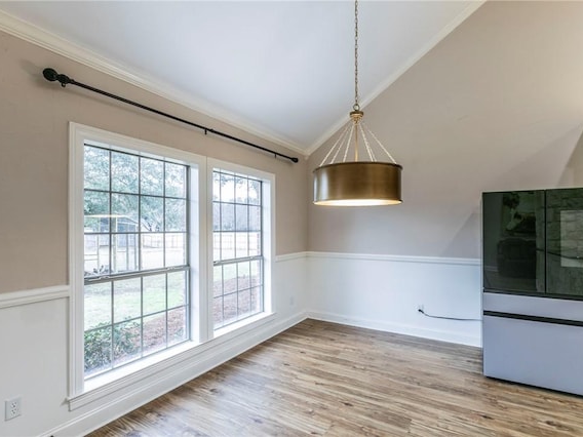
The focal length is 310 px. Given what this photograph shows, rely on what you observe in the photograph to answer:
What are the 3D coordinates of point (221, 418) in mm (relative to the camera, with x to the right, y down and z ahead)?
(-532, 1510, 2377)

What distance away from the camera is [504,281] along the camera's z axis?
299cm

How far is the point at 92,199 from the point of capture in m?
2.36

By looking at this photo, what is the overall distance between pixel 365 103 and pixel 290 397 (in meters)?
3.72

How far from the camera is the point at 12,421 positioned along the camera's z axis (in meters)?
1.87

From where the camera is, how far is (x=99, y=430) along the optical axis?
7.33 ft

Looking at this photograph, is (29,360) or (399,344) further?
(399,344)

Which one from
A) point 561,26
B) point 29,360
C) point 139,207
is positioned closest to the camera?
point 29,360

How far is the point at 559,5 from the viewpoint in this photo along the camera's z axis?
3346 millimetres

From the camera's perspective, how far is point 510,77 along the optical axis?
11.8 feet

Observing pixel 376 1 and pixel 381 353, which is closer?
pixel 376 1

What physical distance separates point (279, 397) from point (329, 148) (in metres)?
3.36

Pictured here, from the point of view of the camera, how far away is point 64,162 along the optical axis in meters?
2.11

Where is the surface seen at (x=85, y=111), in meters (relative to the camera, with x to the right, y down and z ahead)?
(-1.46, -0.76, 2.23)

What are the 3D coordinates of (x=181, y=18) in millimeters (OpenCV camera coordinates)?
(-825, -1491, 2346)

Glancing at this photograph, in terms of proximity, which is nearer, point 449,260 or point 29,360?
point 29,360

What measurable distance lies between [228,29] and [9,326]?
2592 mm

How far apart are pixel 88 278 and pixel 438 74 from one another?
434 centimetres

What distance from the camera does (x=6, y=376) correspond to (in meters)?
1.85

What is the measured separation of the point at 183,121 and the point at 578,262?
3.68 meters

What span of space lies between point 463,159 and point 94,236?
13.1ft

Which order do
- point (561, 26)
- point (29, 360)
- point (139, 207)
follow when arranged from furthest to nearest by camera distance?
1. point (561, 26)
2. point (139, 207)
3. point (29, 360)

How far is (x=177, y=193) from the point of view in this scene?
3.04 m
